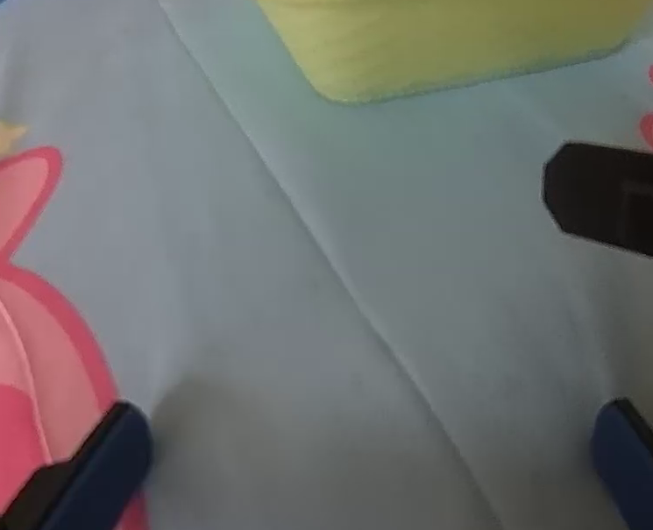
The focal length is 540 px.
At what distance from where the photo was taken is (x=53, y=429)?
11.5 cm

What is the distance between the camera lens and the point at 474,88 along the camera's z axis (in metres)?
0.18

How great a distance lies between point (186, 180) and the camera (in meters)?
0.16

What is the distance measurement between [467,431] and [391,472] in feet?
0.06

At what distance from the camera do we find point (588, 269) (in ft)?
0.42

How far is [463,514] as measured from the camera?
0.10 m

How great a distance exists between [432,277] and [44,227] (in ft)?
0.39

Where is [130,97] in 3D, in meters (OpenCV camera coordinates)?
(-0.077, -0.064, 0.193)

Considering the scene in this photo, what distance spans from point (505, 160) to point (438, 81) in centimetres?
3.9

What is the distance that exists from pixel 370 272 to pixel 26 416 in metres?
0.10

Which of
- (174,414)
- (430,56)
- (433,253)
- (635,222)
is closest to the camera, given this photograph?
(635,222)

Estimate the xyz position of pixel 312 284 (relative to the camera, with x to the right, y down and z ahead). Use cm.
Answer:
(-0.3, 0.5, 13.5)

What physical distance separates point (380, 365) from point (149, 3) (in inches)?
8.98

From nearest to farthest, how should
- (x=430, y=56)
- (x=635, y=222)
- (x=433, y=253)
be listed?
(x=635, y=222), (x=433, y=253), (x=430, y=56)

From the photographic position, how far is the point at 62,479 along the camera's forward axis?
0.08m

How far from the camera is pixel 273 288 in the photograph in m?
0.14

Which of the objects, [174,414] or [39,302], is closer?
[174,414]

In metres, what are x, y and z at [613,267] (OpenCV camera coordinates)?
(0.076, 0.001, 0.129)

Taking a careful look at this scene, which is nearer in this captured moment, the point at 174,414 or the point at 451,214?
the point at 174,414

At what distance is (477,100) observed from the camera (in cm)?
17.3

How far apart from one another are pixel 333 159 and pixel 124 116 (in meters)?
0.09

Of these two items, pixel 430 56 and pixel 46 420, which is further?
pixel 430 56

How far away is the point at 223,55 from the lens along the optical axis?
204 millimetres
